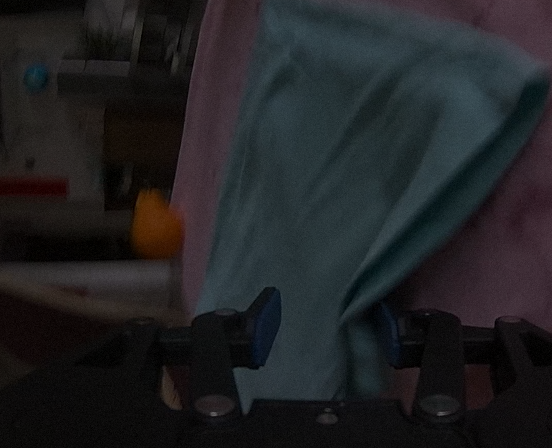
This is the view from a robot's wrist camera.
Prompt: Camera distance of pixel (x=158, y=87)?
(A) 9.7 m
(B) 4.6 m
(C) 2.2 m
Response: (C)

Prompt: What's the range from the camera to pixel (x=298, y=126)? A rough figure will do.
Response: 0.2 m.

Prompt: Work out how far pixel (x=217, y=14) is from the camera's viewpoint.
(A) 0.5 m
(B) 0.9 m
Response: (A)

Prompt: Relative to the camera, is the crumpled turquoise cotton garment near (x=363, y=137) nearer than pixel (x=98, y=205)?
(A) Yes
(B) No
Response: (A)

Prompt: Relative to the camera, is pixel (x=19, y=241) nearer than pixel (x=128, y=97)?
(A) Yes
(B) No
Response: (B)

